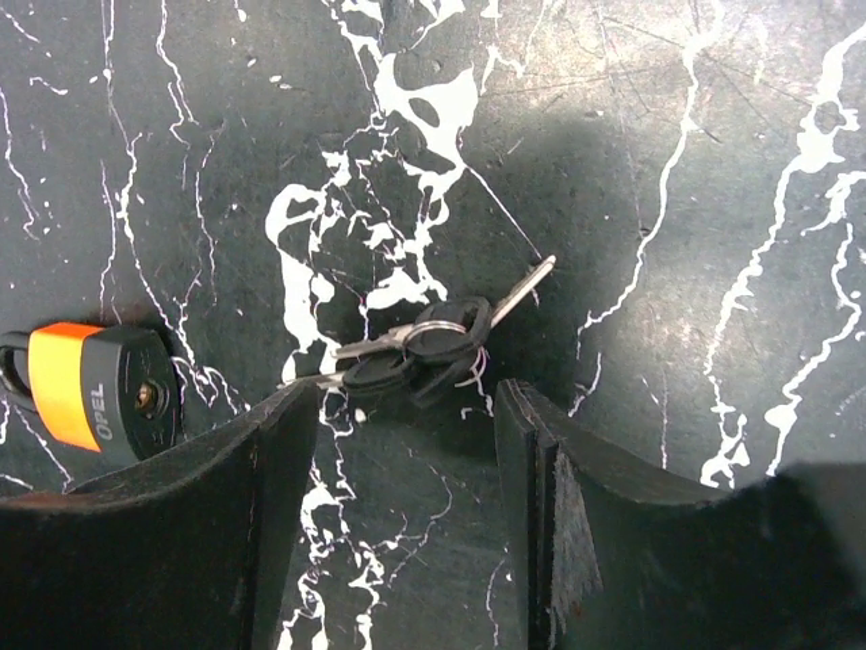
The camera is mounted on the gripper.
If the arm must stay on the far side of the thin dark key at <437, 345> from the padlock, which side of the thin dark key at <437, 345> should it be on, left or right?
right

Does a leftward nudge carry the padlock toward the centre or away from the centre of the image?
away from the centre

